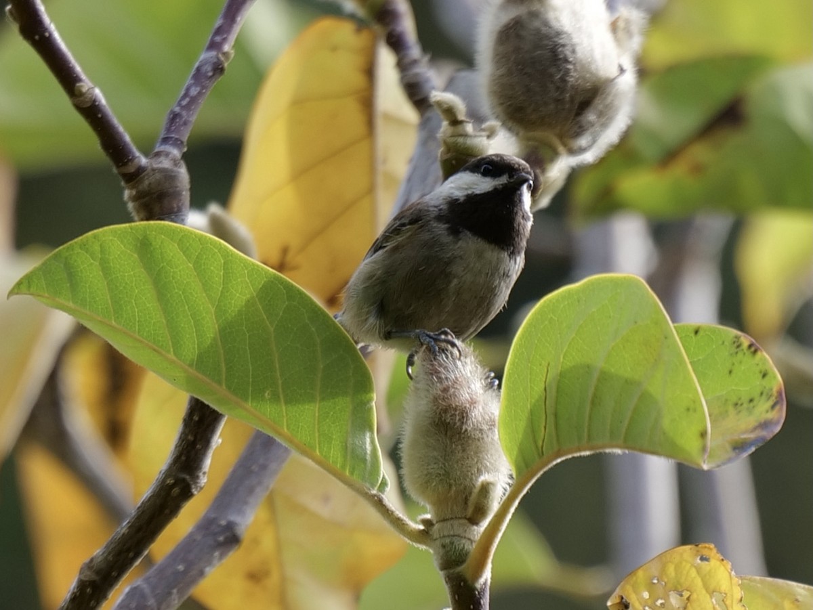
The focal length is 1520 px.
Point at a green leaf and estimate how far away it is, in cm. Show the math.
Position in the image: (222, 336)
Edges: (66, 245), (374, 427)
Size in pixels = √((374 − 66)² + (427 − 245)²) = 358 px
Actual size ≈ 7.8 cm
Distance = focal length × actual size / size in pixels = 1520 × 7.8 / 358 = 33.1 cm
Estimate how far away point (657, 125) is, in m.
0.570
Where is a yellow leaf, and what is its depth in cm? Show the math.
Position in the image: (324, 154)
Edges: (299, 284), (348, 20)
Size in pixels = √((348 − 299)² + (284 − 20)²) = 269 px
Actual size ≈ 8.8 cm
Distance = focal length × actual size / size in pixels = 1520 × 8.8 / 269 = 49.7 cm
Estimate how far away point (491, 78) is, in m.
0.416
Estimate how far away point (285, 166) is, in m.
0.497
